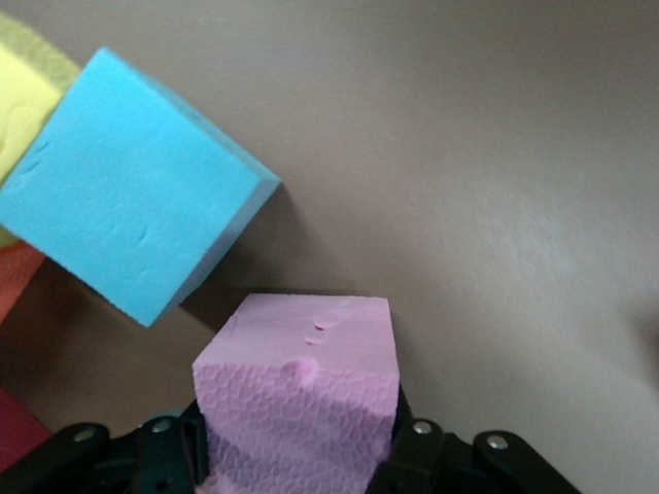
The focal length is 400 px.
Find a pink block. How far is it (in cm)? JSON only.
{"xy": [296, 380], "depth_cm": 11.5}
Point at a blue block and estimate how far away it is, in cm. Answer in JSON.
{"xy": [131, 190], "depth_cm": 11.8}
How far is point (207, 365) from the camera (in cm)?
11.5
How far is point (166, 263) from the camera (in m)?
0.12
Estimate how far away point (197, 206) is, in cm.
12.0
